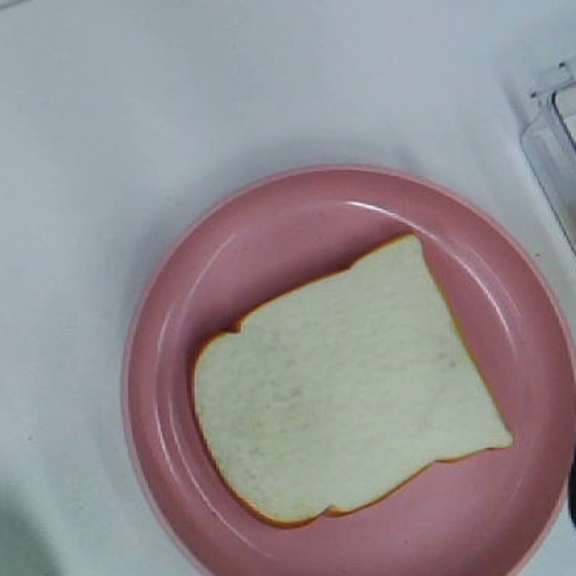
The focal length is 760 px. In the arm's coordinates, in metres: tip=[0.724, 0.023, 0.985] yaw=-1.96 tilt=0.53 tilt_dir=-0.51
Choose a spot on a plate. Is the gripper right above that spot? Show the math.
Plate: at (393, 565)
Going straight down, the gripper lands at: (223, 405)
Error right in the image ≈ 0.081 m
Error up in the image ≈ -0.071 m
Image right, in the arm's axes = (cos(yaw), sin(yaw)) = (cos(-1.96), sin(-1.96)) = (-0.379, -0.925)
Image up, in the arm's axes = (-sin(yaw), cos(yaw)) = (0.925, -0.379)
Move = error right × image right + error up × image up = 0.081 × (-0.379, -0.925) + (-0.071) × (0.925, -0.379) = (-0.096, -0.048) m
New position = tip + move = (0.724, 0.023) + (-0.096, -0.048) = (0.628, -0.025) m
Length of the move = √((-0.096)² + (-0.048)²) = 0.107 m
Lined up (within 0.02 m)? 0.107 ≥ 0.02, so no
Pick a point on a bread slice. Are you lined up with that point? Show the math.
Bread slice: at (345, 386)
Going straight down, the gripper lands at: (223, 405)
Error right in the image ≈ 0.055 m
Error up in the image ≈ 0.010 m
Image right, in the arm's axes = (cos(yaw), sin(yaw)) = (cos(-1.96), sin(-1.96)) = (-0.379, -0.925)
Image up, in the arm's axes = (-sin(yaw), cos(yaw)) = (0.925, -0.379)
Move = error right × image right + error up × image up = 0.055 × (-0.379, -0.925) + 0.010 × (0.925, -0.379) = (-0.012, -0.055) m
New position = tip + move = (0.724, 0.023) + (-0.012, -0.055) = (0.712, -0.032) m
Length of the move = √((-0.012)² + (-0.055)²) = 0.056 m
Lined up (within 0.02 m)? 0.056 ≥ 0.02, so no
